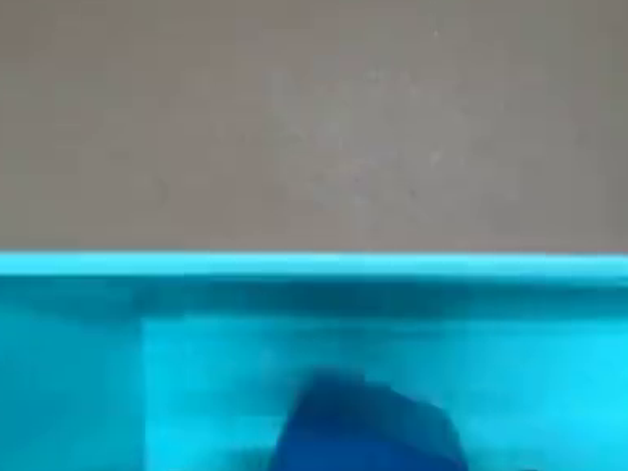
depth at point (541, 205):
20 centimetres
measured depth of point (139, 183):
21 centimetres
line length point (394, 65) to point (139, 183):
9 centimetres
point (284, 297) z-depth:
21 centimetres
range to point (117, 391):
20 centimetres
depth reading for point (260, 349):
21 centimetres
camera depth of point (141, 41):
21 centimetres
